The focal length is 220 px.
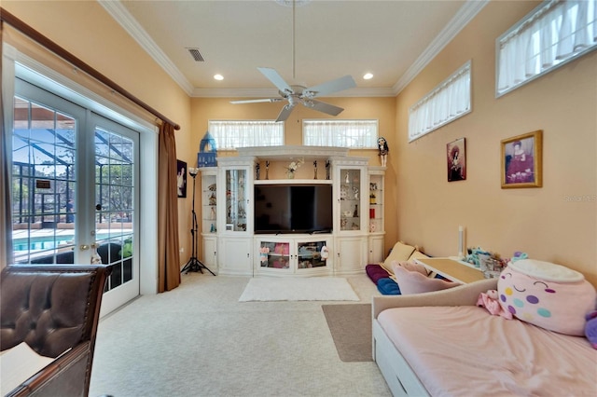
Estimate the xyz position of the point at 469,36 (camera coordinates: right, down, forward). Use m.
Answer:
(1.97, -1.86, 2.54)

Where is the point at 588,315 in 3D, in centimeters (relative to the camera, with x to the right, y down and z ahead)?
(175, 71, 133)

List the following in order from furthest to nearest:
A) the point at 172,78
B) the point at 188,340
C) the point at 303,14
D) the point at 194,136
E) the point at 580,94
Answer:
1. the point at 194,136
2. the point at 172,78
3. the point at 303,14
4. the point at 188,340
5. the point at 580,94

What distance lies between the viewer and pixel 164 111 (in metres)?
3.45

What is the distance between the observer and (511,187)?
2.03 m

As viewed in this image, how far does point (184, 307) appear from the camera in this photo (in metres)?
2.80

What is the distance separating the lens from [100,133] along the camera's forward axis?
249 cm

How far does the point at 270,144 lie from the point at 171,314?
320 centimetres

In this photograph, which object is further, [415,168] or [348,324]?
[415,168]

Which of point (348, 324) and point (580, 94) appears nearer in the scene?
point (580, 94)

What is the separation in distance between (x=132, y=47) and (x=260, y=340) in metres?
3.70

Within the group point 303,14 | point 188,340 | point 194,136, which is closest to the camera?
point 188,340

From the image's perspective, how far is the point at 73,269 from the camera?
127 cm

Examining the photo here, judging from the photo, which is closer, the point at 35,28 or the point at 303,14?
the point at 35,28

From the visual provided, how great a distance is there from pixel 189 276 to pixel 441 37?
525cm

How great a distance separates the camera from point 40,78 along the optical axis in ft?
5.72

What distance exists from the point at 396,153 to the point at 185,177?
4.05m

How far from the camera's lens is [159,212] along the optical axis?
3197 millimetres

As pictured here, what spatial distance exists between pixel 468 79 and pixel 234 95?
3.72 meters

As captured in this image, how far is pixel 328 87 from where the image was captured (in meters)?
2.22

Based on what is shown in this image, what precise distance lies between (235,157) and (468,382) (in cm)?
383

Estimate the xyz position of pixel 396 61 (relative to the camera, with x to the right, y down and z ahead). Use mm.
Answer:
(1556, -2161, 3496)

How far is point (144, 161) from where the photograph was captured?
3143 mm
